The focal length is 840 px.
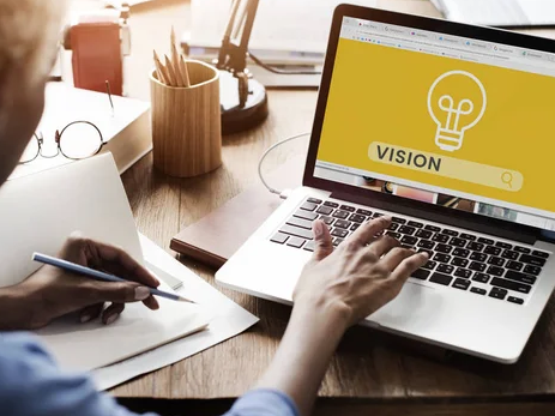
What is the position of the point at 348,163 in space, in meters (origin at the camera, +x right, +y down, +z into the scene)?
(0.10, -0.06, 1.19)

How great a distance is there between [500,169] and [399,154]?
14cm

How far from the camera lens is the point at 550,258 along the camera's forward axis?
1.07 metres

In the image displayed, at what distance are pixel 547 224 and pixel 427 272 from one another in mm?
184

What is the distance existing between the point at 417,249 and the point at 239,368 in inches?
11.7

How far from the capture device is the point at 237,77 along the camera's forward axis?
57.4 inches

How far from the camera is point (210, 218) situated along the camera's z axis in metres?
1.19

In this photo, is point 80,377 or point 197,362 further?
point 197,362

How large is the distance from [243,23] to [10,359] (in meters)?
0.98

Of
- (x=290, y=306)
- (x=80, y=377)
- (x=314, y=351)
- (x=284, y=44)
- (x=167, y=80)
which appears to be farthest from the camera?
(x=284, y=44)

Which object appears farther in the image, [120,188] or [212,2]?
[212,2]

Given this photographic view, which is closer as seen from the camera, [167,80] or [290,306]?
[290,306]

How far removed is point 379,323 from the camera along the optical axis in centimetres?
96

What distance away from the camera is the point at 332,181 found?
1198 millimetres

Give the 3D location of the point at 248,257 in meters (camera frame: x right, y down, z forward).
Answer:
(-0.04, 0.06, 1.08)

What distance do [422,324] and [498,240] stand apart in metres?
0.21

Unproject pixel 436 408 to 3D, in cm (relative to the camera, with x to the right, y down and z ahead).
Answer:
(17, 22, 92)

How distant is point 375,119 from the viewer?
45.8 inches

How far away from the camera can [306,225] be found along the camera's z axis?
114 cm

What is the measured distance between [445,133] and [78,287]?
0.52m

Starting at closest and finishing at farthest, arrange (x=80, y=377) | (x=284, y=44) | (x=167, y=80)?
(x=80, y=377) → (x=167, y=80) → (x=284, y=44)

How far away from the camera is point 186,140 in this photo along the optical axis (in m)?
1.29

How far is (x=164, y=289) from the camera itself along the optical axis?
3.44 feet
